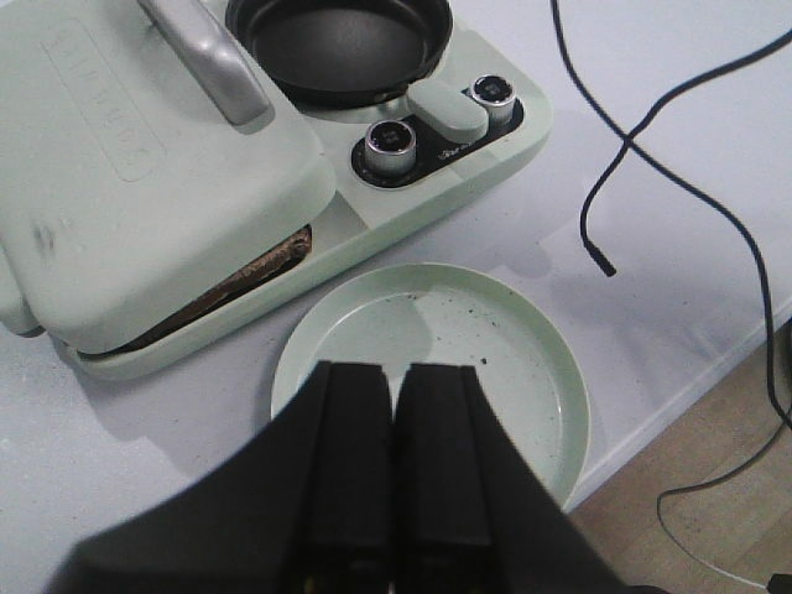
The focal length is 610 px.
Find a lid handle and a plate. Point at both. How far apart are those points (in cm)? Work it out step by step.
Lid handle: at (202, 42), depth ≈ 29.8 cm
Plate: at (397, 316), depth ≈ 40.1 cm
Difference across the image ≈ 16.9 cm
Depth difference = 40.1 - 29.8 = 10.3 cm
Total distance = √(difference across the image² + depth difference²) = √(16.9² + 10.3²) = 19.8 cm
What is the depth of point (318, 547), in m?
0.068
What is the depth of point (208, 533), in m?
0.063
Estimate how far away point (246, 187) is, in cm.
30.3
